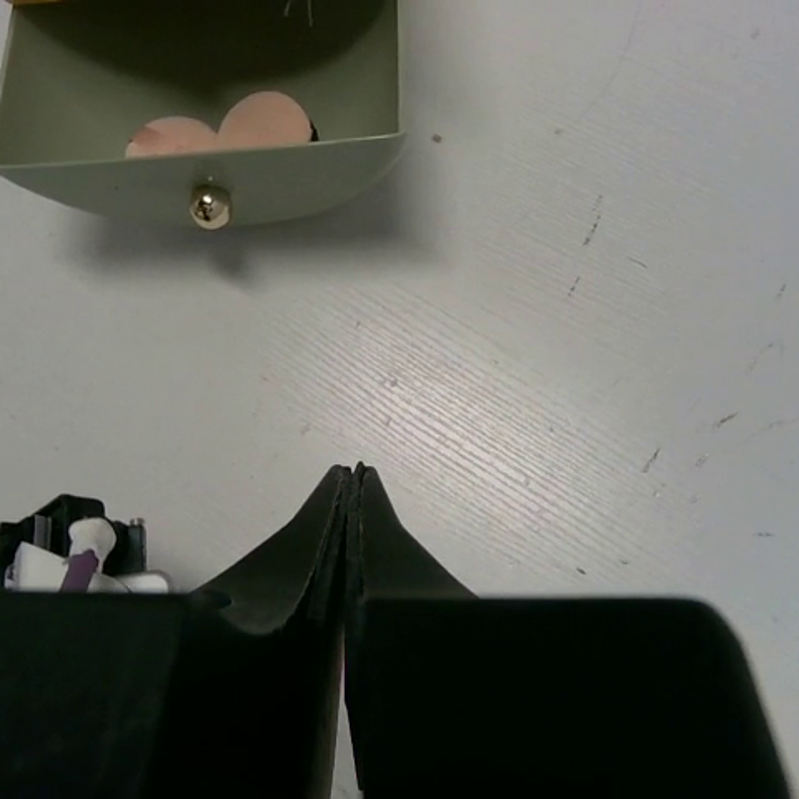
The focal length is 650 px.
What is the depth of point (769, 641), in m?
0.312
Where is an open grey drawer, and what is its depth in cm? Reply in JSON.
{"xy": [50, 100], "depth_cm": 36.2}
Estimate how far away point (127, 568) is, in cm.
21.2
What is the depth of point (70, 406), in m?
0.392
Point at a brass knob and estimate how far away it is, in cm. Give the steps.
Position in the image: (203, 203)
Edge pixels: (210, 183), (210, 228)
Size in pixels = 228 − 183 = 45 px
Real size ≈ 2.3 cm
Depth = focal length × real size ÷ size in pixels = 650 × 2.3 ÷ 45 = 33.2 cm
